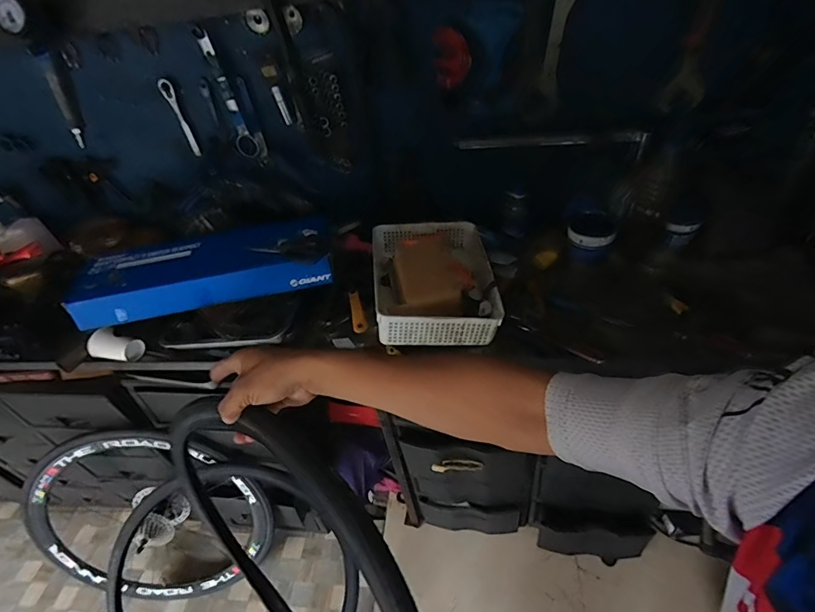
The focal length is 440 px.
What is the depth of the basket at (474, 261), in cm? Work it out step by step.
Opposite edges: (373, 290), (498, 291)
Real size ≈ 27.6 cm
Size in the image = √((498 − 373)² + (291 − 290)²) = 125 px
Distance from the camera = focal length × real size / size in the image = 440 × 27.6 / 125 = 97.2 cm
